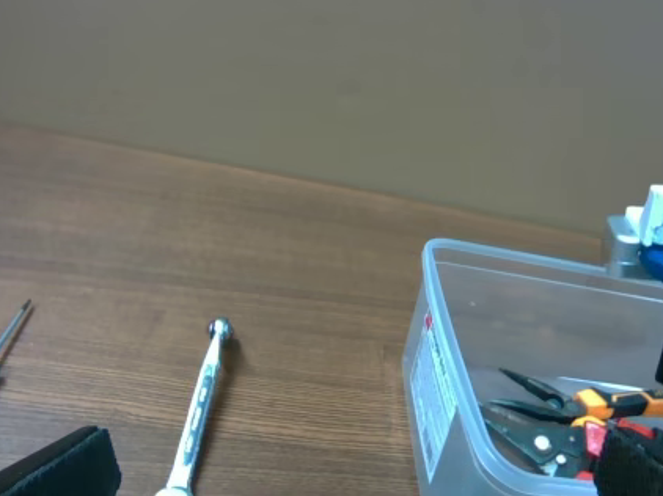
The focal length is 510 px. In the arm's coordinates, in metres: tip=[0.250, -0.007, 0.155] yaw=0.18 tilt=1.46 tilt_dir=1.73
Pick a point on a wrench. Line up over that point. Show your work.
Wrench: pixel (176, 492)
Going straight down, the gripper lands: below the picture
Offset right in the picture ≈ -0.055 m
Offset up in the picture ≈ 0.089 m
Picture right, in the arm's axes = (cos(yaw), sin(yaw)) = (cos(0.18), sin(0.18)) = (0.984, 0.179)
Picture up, in the arm's axes = (-sin(yaw), cos(yaw)) = (-0.179, 0.984)
Move = offset right * picture right + offset up * picture up = -0.055 * (0.984, 0.179) + 0.089 * (-0.179, 0.984) = (-0.070, 0.078) m
Target = tip + move = (0.250, -0.007) + (-0.070, 0.078) = (0.180, 0.071) m
Length of the move = sqrt((-0.070)^2 + 0.078^2) = 0.105 m
Already lined up (within 0.02 m)? 0.105 >= 0.02, so no
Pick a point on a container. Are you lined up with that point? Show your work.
Container: pixel (528, 314)
Going straight down, the gripper lands: below the picture
Offset right in the picture ≈ 0.147 m
Offset up in the picture ≈ 0.227 m
Picture right, in the arm's axes = (cos(yaw), sin(yaw)) = (cos(0.18), sin(0.18)) = (0.984, 0.179)
Picture up, in the arm's axes = (-sin(yaw), cos(yaw)) = (-0.179, 0.984)
Move = offset right * picture right + offset up * picture up = 0.147 * (0.984, 0.179) + 0.227 * (-0.179, 0.984) = (0.104, 0.250) m
Target = tip + move = (0.250, -0.007) + (0.104, 0.250) = (0.354, 0.243) m
Length of the move = sqrt(0.104^2 + 0.250^2) = 0.271 m
Lined up (within 0.02 m)? 0.271 >= 0.02, so no
